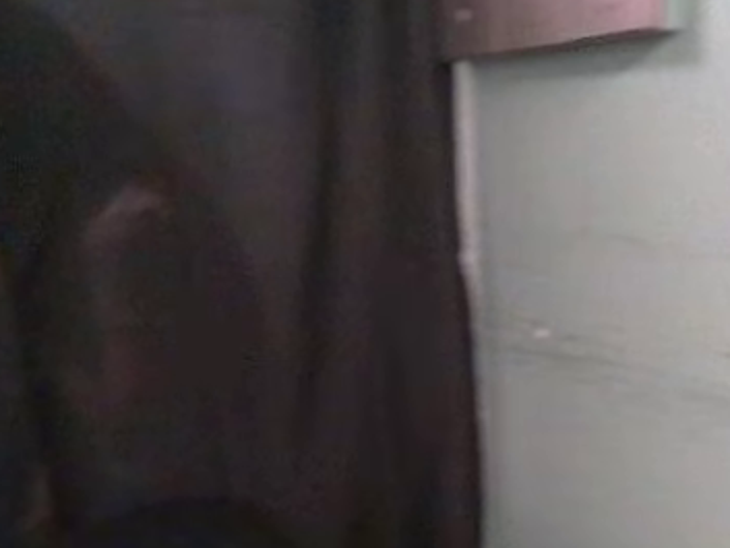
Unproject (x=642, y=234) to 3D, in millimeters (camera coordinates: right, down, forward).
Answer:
(269, -37, 793)

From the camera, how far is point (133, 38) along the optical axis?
0.837 m

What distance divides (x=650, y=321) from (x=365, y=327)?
323 millimetres

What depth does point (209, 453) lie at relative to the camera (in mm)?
947

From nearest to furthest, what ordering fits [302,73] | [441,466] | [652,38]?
[652,38] < [302,73] < [441,466]

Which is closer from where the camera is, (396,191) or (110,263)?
(110,263)

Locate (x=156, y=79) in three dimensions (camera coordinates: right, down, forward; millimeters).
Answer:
(-212, -196, 853)

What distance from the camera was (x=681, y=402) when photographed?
0.782m

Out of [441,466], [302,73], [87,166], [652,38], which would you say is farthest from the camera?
[441,466]

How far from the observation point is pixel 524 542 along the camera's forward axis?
3.189ft

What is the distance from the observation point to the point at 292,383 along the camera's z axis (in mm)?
955

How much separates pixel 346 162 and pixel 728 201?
0.401 metres

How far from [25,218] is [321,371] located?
361mm

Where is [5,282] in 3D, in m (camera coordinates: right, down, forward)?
(-0.359, 0.009, 0.816)

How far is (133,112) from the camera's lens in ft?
2.785

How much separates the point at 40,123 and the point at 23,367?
0.247 metres

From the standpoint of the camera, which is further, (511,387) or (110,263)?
(511,387)

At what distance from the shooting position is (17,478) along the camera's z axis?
2.793 feet

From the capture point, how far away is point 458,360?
3.123 ft

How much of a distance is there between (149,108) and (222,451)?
1.293 feet

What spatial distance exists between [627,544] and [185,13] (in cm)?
72.4

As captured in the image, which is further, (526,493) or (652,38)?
(526,493)

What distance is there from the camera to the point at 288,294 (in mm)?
936
